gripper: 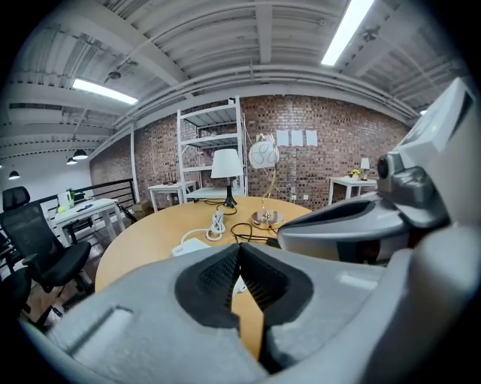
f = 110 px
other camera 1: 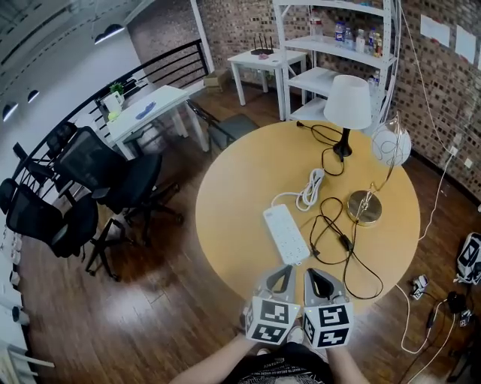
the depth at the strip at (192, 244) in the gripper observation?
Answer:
0.310 m
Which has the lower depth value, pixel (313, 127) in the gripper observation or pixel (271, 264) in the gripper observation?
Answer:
pixel (271, 264) in the gripper observation
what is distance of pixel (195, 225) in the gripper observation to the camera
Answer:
0.487 m
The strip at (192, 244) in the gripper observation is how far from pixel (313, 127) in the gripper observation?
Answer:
2.503 m
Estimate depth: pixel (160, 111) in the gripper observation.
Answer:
2.065 m
